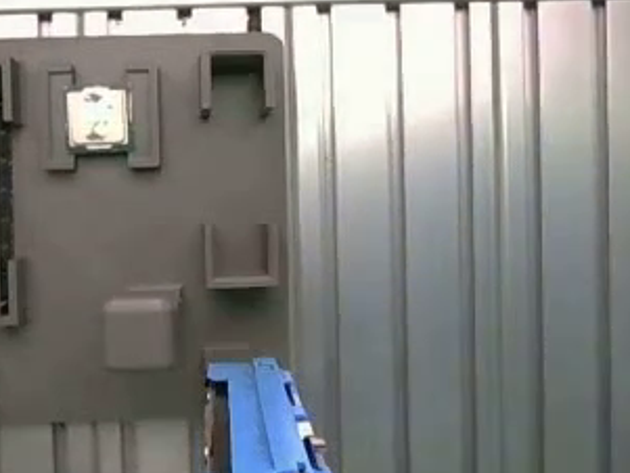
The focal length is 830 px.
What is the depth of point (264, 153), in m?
0.47
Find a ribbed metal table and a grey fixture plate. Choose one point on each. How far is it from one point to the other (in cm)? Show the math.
Ribbed metal table: pixel (591, 306), depth ≈ 47.7 cm
Grey fixture plate: pixel (99, 224), depth ≈ 46.3 cm
Offset in the image plane ≈ 28.6 cm
Depth offset = 47.7 - 46.3 = 1.4 cm
Total distance = √(offset in the image plane² + depth offset²) = √(28.6² + 1.4²) = 28.6 cm
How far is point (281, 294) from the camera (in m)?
0.47
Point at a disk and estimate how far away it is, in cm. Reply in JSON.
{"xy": [264, 455], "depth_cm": 16.7}
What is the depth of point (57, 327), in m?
0.47
